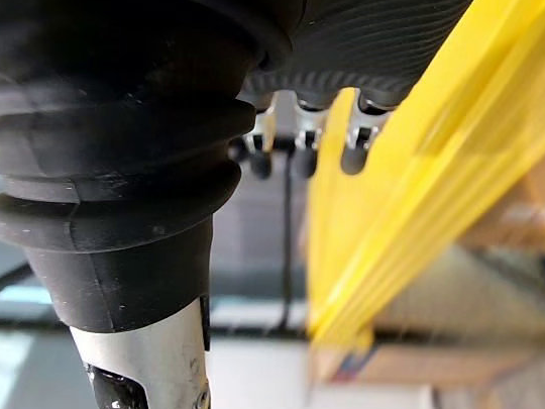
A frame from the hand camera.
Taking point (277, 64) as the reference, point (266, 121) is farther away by 73 millimeters.
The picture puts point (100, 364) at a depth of 78 millimeters.
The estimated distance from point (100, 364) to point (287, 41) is 91 millimeters.
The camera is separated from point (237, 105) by 67 millimeters.
